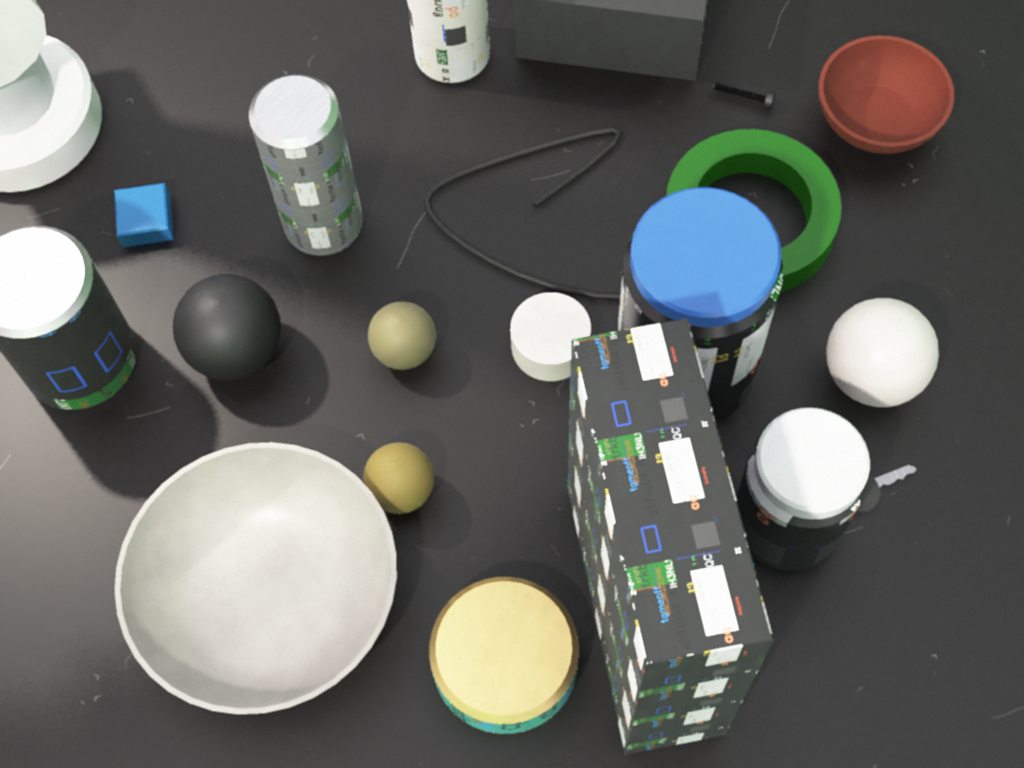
3D dist the bowl at (255, 578) to the cylinder at (547, 334) ... 23.3 cm
pixel (506, 91) distance to camera ... 105.0 cm
the bowl at (255, 578) distance from viewpoint ... 90.2 cm
the ball at (399, 477) distance from lens ... 88.7 cm
farther from lens, pixel (281, 90) or pixel (428, 146) ... pixel (428, 146)
the can at (61, 320) z distance from camera ... 86.1 cm
depth reading for the cylinder at (547, 334) ... 94.2 cm
pixel (543, 704) depth ... 83.6 cm
